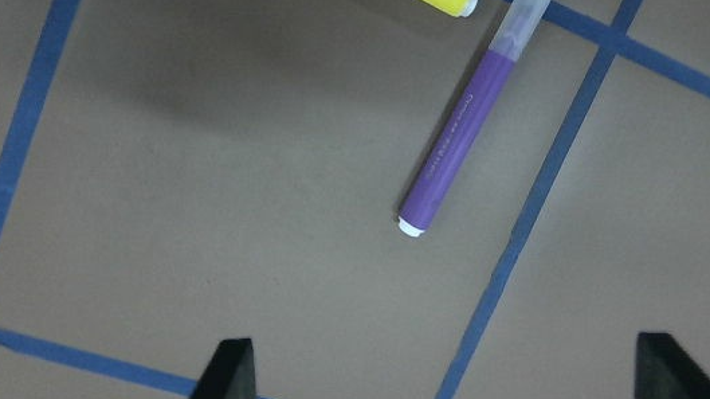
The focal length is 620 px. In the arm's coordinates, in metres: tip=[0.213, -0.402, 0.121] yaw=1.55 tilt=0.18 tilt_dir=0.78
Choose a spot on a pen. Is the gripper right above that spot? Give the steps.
Pen: at (440, 167)
Spot straight below the gripper: (384, 189)
Error right in the image ≈ 0.026 m
Error up in the image ≈ 0.011 m
Image right, in the arm's axes = (cos(yaw), sin(yaw)) = (cos(1.55), sin(1.55)) = (0.021, 1.000)
Image up, in the arm's axes = (-sin(yaw), cos(yaw)) = (-1.000, 0.021)
Move = error right × image right + error up × image up = 0.026 × (0.021, 1.000) + 0.011 × (-1.000, 0.021) = (-0.010, 0.026) m
Goal = tip + move = (0.213, -0.402) + (-0.010, 0.026) = (0.203, -0.376) m
Length of the move = √((-0.010)² + 0.026²) = 0.028 m
Lined up (within 0.02 m)? 0.028 ≥ 0.02, so no
